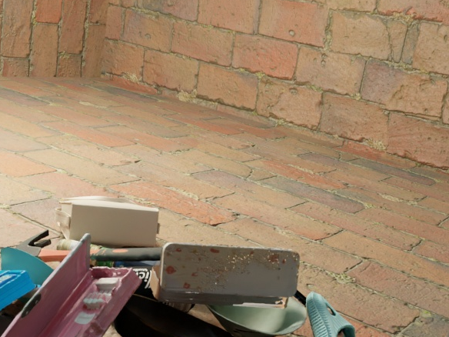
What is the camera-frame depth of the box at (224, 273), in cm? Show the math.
Opposite edges: (151, 271), (297, 280)
Actual size across the view ≈ 22.4 cm
Size in pixels = √((297 - 151)² + (280 - 271)²) = 146 px
Focal length ≈ 710 px
Depth = focal length × actual size / size in pixels = 710 × 22.4 / 146 = 108.9 cm
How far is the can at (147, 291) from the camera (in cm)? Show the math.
Opposite edges: (113, 266), (194, 306)
Actual size across the view ≈ 14.5 cm
Size in pixels = √((194 - 113)² + (306 - 266)²) = 90 px
Depth = focal length × actual size / size in pixels = 710 × 14.5 / 90 = 114.4 cm
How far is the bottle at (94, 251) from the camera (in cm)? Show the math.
Opposite edges: (56, 248), (115, 262)
Actual size across the view ≈ 11.1 cm
Size in pixels = √((115 - 56)² + (262 - 248)²) = 61 px
Depth = focal length × actual size / size in pixels = 710 × 11.1 / 61 = 129.2 cm
